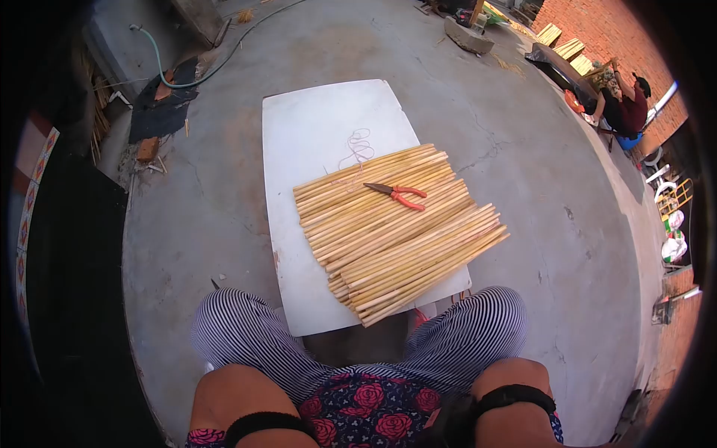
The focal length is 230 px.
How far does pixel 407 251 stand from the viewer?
472mm

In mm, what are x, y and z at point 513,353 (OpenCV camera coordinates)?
(234, 181, 253)

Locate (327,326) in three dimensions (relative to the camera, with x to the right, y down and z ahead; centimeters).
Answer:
(-6.6, 19.9, 46.1)

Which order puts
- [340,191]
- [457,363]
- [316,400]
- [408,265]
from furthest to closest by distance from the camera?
[340,191]
[408,265]
[457,363]
[316,400]

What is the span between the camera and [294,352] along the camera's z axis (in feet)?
1.11

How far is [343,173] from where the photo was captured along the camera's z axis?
1.809ft

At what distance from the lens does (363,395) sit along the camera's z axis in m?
0.26

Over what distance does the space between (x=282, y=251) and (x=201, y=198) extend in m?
0.49

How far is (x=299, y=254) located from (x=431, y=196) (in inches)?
13.51

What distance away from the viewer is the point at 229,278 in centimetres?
65.5

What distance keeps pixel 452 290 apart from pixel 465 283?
41 millimetres

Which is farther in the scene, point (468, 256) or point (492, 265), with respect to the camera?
point (492, 265)

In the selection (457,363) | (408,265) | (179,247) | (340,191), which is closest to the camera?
(457,363)

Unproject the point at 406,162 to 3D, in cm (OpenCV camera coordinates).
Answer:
(12.4, -18.2, 56.9)

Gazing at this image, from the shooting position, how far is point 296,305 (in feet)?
1.54

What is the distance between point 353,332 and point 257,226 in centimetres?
45.1

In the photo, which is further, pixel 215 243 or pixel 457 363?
pixel 215 243

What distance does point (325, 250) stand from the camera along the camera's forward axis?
0.50 m

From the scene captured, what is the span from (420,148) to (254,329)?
22.81 inches

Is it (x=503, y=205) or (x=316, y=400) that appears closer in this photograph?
(x=316, y=400)

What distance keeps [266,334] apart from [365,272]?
0.23 metres

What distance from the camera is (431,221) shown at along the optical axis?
53.0 cm

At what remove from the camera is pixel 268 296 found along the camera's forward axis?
64.6 cm
